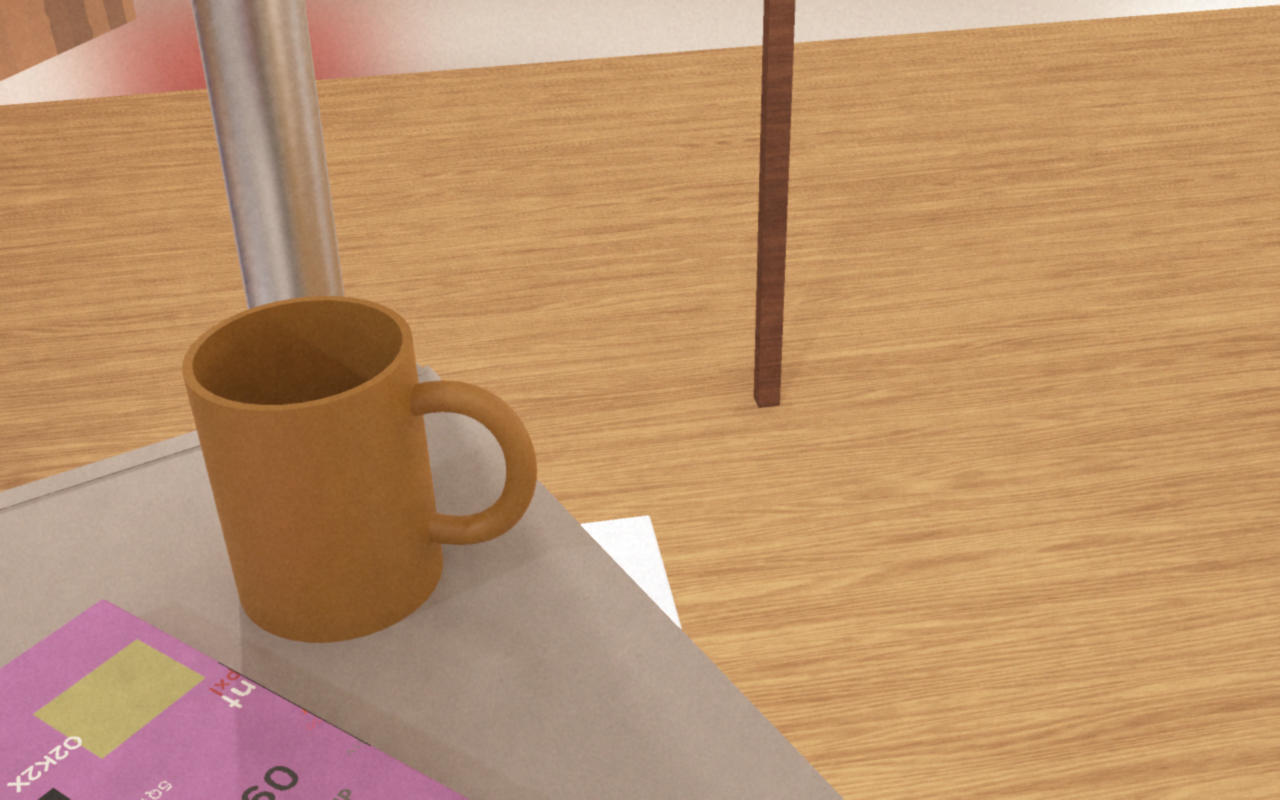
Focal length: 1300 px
Q1. Is point (x=22, y=392) at a shallower depth than the mug @ (x=335, y=464)?
A1. nope

Q2. I'd like the distance from the camera to point (x=941, y=363).
A2. 3.20 metres

Q3. What is the distance between the camera and point (x=35, y=475)?
A3. 2.90 metres

Q4. Measure the straight-line distance from point (x=22, y=392) to the mug @ (x=335, y=464).
A4. 3.15 metres

Q5. Estimate, in the real 3D scene, the distance from point (x=146, y=686) to point (x=738, y=549).
A5. 2.27 metres

Q6. Would you say point (x=118, y=633) or point (x=738, y=549) is farther from the camera?
A6. point (x=738, y=549)

Q7. Say the depth of point (x=146, y=686).
A7. 0.39 metres

